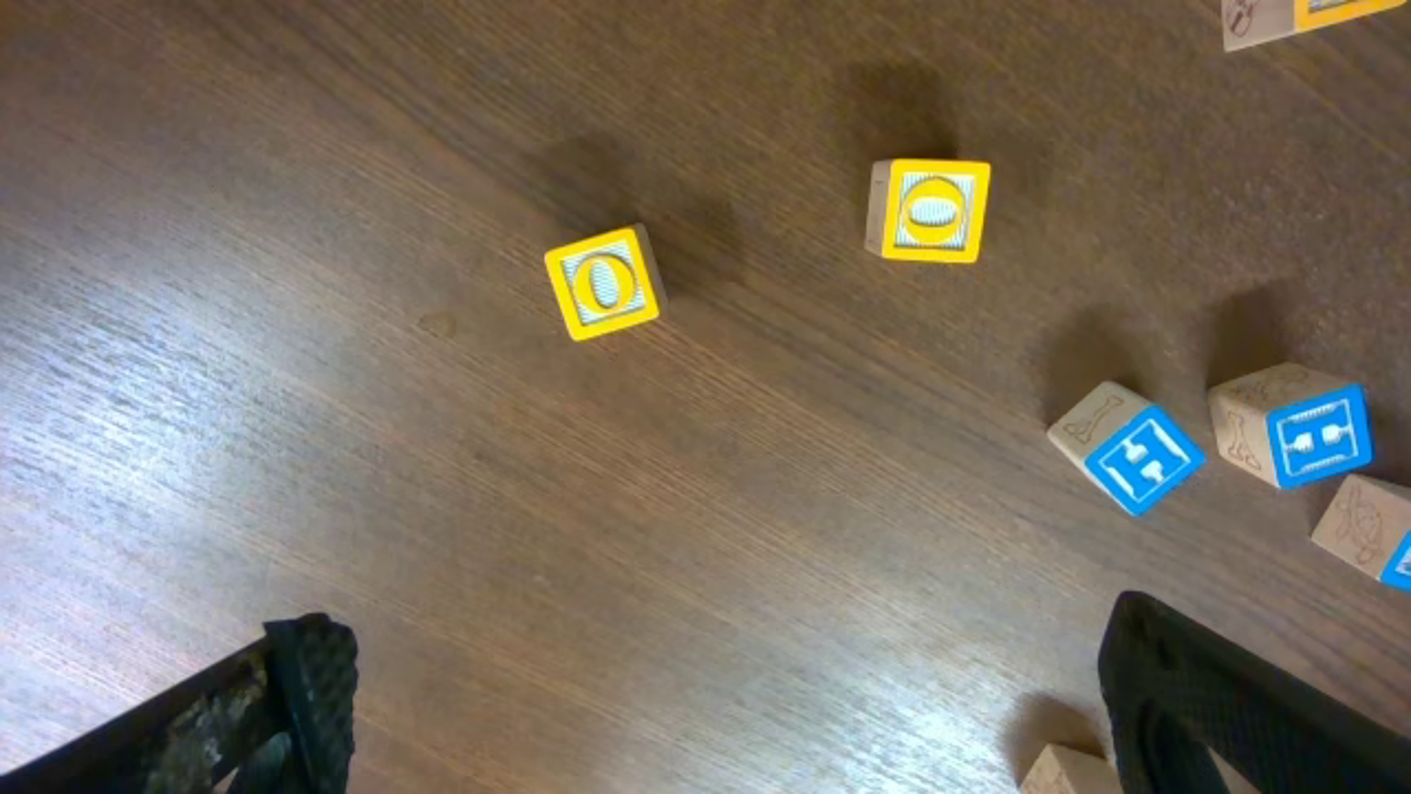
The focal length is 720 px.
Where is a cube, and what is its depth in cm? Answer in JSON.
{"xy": [1118, 437], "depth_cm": 23.9}
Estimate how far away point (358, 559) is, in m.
0.30
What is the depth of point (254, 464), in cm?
28.7
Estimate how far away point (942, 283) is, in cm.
25.7
